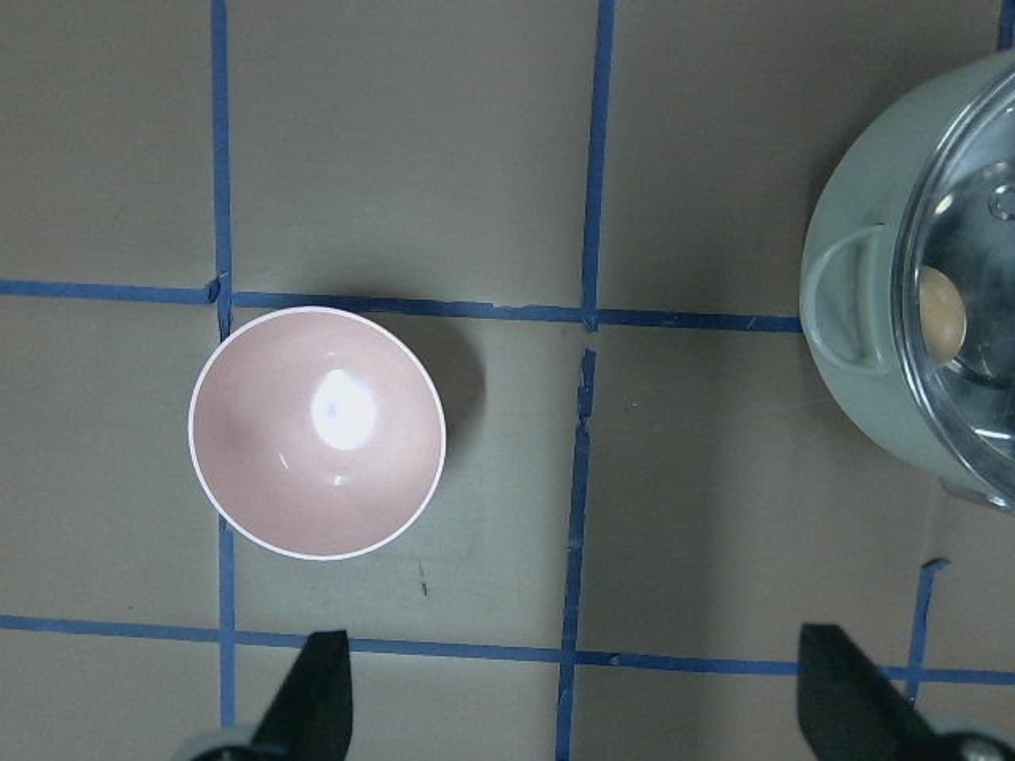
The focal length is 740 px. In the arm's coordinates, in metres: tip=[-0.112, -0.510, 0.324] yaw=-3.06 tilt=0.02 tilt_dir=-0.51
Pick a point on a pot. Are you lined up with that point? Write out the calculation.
Pot: at (907, 273)
Going straight down, the gripper lands at: (542, 419)
Error right in the image ≈ 0.167 m
Error up in the image ≈ 0.086 m
Image right, in the arm's axes = (cos(yaw), sin(yaw)) = (cos(-3.06), sin(-3.06)) = (-0.997, -0.082)
Image up, in the arm's axes = (-sin(yaw), cos(yaw)) = (0.082, -0.997)
Move = error right × image right + error up × image up = 0.167 × (-0.997, -0.082) + 0.086 × (0.082, -0.997) = (-0.159, -0.099) m
Target = tip + move = (-0.112, -0.510) + (-0.159, -0.099) = (-0.271, -0.609) m
Distance to move = √((-0.159)² + (-0.099)²) = 0.187 m
Lined up (within 0.02 m)? 0.187 ≥ 0.02, so no
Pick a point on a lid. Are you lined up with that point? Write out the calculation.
Lid: at (953, 292)
Going straight down, the gripper lands at: (542, 419)
Error right in the image ≈ 0.223 m
Error up in the image ≈ 0.077 m
Image right, in the arm's axes = (cos(yaw), sin(yaw)) = (cos(-3.06), sin(-3.06)) = (-0.997, -0.082)
Image up, in the arm's axes = (-sin(yaw), cos(yaw)) = (0.082, -0.997)
Move = error right × image right + error up × image up = 0.223 × (-0.997, -0.082) + 0.077 × (0.082, -0.997) = (-0.216, -0.095) m
Target = tip + move = (-0.112, -0.510) + (-0.216, -0.095) = (-0.328, -0.605) m
Distance to move = √((-0.216)² + (-0.095)²) = 0.236 m
Lined up (within 0.02 m)? 0.236 ≥ 0.02, so no
